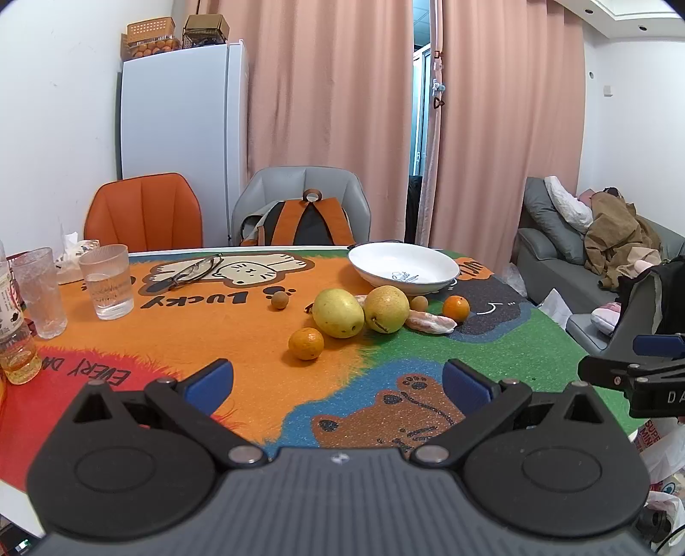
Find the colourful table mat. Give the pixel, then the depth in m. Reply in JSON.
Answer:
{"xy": [240, 342], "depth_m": 0.384}

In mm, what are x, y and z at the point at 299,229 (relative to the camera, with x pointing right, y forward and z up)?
(-124, 962, 172)

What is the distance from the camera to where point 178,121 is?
104.0 cm

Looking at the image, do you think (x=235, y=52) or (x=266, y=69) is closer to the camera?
(x=235, y=52)

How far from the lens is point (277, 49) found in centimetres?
134.7

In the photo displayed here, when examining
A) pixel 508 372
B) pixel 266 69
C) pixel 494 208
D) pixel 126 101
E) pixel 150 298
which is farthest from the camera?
pixel 494 208

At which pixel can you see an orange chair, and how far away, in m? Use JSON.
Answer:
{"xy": [144, 212], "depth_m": 1.048}

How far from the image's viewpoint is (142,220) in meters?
1.050

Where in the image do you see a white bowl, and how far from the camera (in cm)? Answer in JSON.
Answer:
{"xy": [403, 267], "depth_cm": 61.9}

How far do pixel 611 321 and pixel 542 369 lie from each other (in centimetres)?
89.3

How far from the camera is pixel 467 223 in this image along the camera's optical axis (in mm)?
1929

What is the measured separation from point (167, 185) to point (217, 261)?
2.285ft

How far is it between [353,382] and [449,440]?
0.276 metres

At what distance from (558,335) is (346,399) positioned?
36.3 cm

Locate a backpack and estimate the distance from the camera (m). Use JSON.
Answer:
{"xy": [300, 223], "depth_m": 0.976}

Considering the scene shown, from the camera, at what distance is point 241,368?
339mm

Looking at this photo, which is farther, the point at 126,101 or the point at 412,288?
the point at 126,101

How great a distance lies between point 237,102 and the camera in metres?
1.068

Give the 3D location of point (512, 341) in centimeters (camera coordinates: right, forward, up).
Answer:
(25.1, 40.9, -8.1)

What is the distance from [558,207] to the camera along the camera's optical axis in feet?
5.998

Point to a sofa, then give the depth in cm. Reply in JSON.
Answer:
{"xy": [570, 257], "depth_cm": 171.2}

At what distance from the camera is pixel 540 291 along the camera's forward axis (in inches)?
70.03
